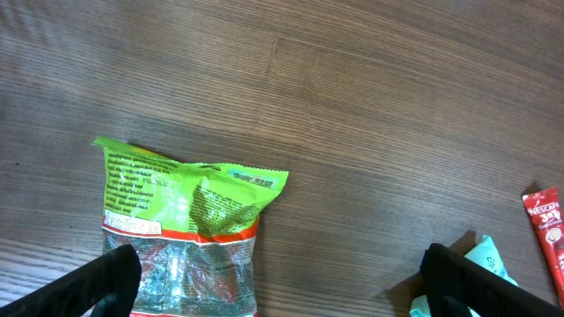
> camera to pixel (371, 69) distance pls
That's 0.279 m.
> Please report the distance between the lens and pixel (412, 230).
Estimated at 0.293 m.
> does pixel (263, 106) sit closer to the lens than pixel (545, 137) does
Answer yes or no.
yes
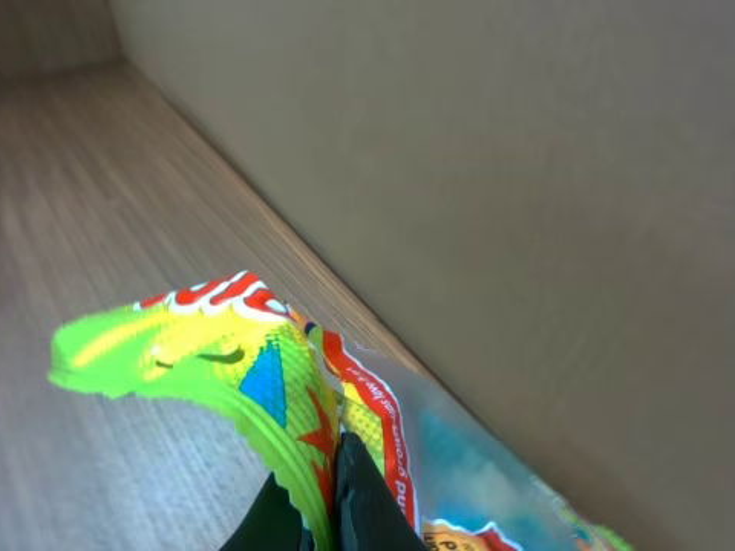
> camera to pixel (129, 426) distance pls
That's 0.262 m.
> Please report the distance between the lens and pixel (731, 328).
Estimated at 0.147 m.
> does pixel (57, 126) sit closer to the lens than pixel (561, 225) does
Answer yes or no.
no
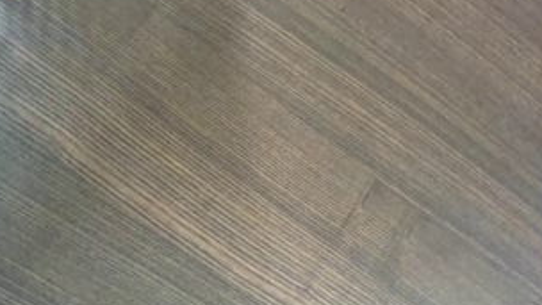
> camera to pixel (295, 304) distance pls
That's 0.332 m.
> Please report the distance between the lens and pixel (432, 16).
Estimated at 0.393 m.
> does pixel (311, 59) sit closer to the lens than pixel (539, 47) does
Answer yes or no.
yes
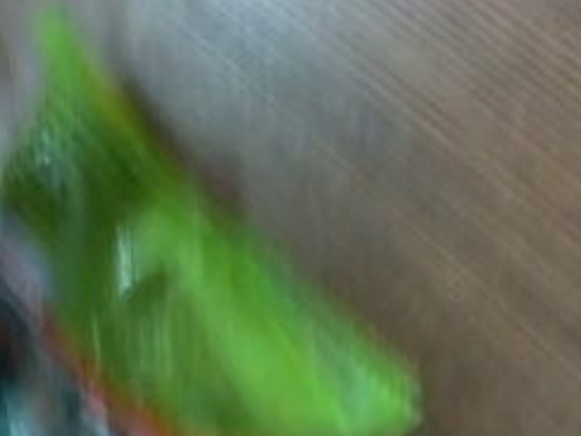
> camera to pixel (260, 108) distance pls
That's 0.226 m.
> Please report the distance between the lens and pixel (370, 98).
Estimated at 0.218 m.
